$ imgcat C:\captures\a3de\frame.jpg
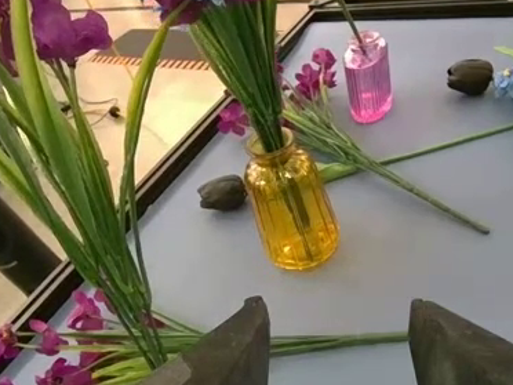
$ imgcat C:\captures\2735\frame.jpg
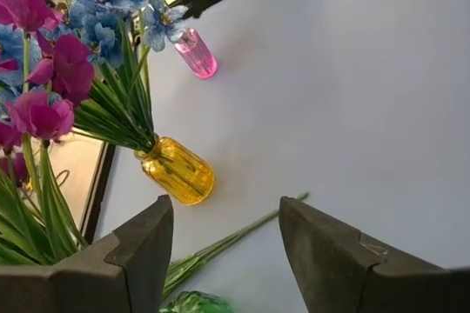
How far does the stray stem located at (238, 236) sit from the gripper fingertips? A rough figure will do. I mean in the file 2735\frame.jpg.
0.23 m
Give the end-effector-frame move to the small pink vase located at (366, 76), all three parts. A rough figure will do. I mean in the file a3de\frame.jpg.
0.06 m right, 0.06 m up, 0.39 m forward
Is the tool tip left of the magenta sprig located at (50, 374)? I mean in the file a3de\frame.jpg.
no
